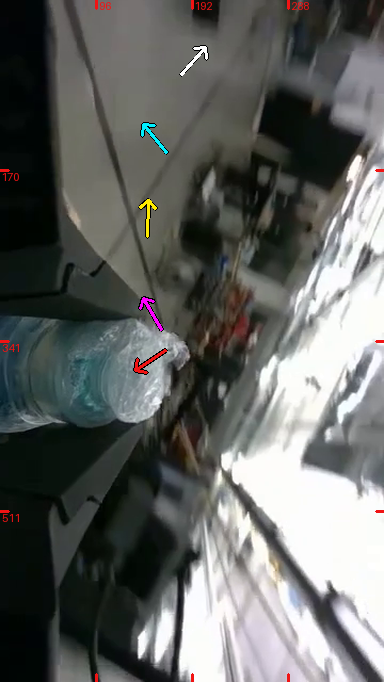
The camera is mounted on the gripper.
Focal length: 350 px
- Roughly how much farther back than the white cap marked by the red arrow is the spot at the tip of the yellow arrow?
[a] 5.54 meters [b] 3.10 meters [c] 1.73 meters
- [b] 3.10 meters
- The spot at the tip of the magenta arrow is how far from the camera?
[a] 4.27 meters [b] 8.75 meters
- [a] 4.27 meters
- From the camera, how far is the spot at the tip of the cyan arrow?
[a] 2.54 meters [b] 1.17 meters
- [a] 2.54 meters
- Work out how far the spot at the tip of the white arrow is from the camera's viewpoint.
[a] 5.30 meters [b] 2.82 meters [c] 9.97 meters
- [b] 2.82 meters
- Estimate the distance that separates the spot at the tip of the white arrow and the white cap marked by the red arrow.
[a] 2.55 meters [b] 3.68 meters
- [b] 3.68 meters
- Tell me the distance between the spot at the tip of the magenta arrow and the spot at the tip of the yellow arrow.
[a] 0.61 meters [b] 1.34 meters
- [b] 1.34 meters
